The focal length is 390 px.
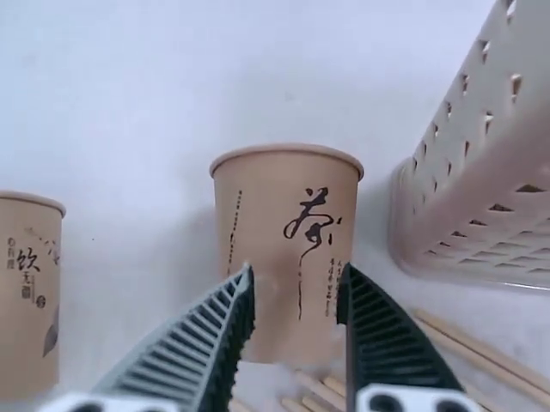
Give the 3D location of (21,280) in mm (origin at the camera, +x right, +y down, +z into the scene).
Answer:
(-109, 32, 168)

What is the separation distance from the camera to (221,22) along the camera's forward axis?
276 mm

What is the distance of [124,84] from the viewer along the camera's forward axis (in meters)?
0.263

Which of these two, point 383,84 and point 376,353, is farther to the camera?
point 383,84

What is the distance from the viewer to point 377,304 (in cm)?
10.4

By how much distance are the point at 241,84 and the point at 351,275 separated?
17.8cm

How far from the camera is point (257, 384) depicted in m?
0.196

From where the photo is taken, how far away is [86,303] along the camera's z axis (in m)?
0.215

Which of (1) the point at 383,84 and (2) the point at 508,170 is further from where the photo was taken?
(1) the point at 383,84

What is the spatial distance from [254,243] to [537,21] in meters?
0.105

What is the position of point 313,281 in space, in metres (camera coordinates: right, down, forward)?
(0.015, 0.028, 0.145)

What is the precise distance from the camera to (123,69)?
0.878 ft

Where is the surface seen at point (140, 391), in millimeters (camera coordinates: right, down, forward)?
(-28, 39, 83)

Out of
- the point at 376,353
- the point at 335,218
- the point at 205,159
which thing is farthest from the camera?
the point at 205,159

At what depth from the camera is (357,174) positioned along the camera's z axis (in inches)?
6.34

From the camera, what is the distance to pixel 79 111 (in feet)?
0.847

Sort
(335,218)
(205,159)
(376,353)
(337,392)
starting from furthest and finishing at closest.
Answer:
(205,159)
(337,392)
(335,218)
(376,353)

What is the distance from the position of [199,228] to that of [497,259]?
15.1 centimetres

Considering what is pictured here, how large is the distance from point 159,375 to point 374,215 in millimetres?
162

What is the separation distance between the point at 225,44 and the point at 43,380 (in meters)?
0.224

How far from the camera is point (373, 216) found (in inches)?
8.72

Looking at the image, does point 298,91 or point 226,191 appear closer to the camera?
point 226,191

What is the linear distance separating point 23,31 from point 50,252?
0.198m
